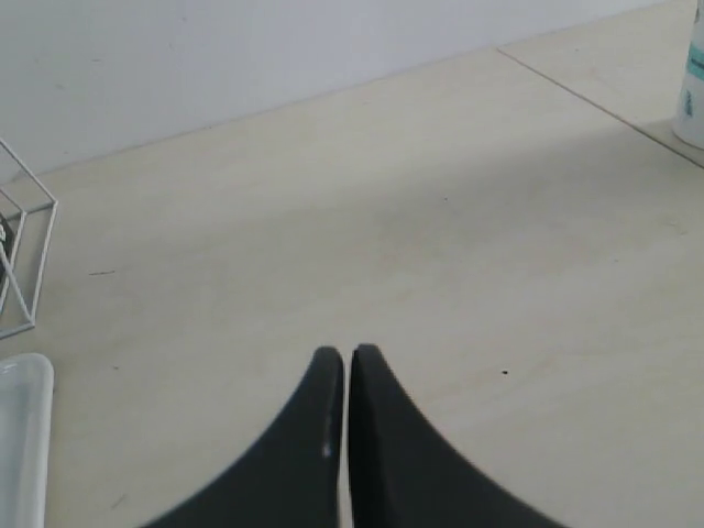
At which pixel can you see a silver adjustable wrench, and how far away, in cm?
not in the image

